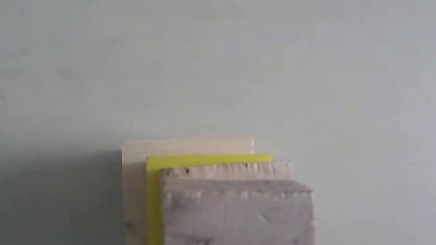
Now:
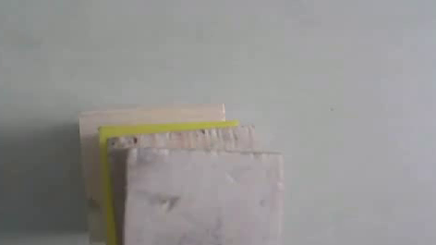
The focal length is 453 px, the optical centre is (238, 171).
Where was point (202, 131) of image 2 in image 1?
[245, 164]
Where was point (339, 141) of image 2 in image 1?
[357, 173]
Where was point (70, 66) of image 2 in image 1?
[109, 98]
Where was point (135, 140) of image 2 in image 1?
[187, 170]
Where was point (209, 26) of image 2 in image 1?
[236, 63]
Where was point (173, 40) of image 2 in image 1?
[203, 76]
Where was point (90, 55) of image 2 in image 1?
[127, 88]
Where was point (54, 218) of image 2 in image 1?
[87, 239]
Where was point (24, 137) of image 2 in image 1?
[63, 162]
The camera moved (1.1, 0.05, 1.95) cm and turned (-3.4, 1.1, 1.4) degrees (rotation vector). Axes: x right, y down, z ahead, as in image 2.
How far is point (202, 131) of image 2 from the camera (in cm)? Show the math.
Same point in image 1: (245, 164)
Lens distortion: small
With the camera's turn undone = (245, 164) rotated by (3.4, -1.1, -1.4) degrees = (236, 137)
Disparity in x = 236 − 202 = 34 px
Pixels from centre = 236 − 238 = -2 px
Depth = (focal length × move right − pixels from centre × move ahead) ÷ disparity = (453 × 1.1 − (-2) × 1.95) ÷ 34 = (498.3 − (-3.9)) ÷ 34 = 502.2 ÷ 34 = 14.8 cm
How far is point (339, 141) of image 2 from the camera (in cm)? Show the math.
Same point in image 1: (357, 173)
Lens distortion: small
With the camera's turn undone = (357, 173) rotated by (3.4, -1.1, -1.4) degrees = (348, 143)
Disparity in x = 348 − 339 = 9 px, too small to triangulate
Depth ≈ 36.0 cm
